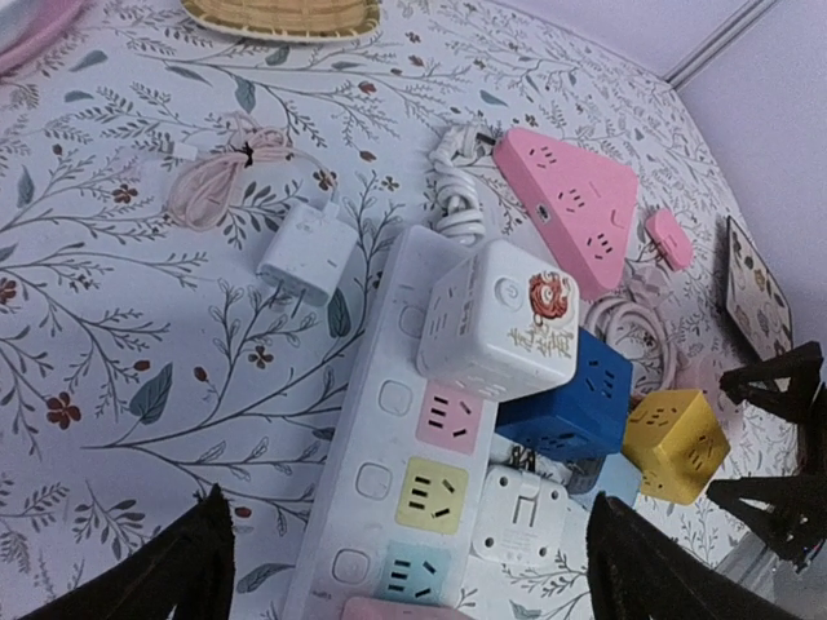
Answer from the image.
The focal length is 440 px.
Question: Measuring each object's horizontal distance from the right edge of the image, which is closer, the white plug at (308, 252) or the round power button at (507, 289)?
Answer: The round power button

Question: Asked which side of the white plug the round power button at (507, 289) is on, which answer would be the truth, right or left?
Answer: Right

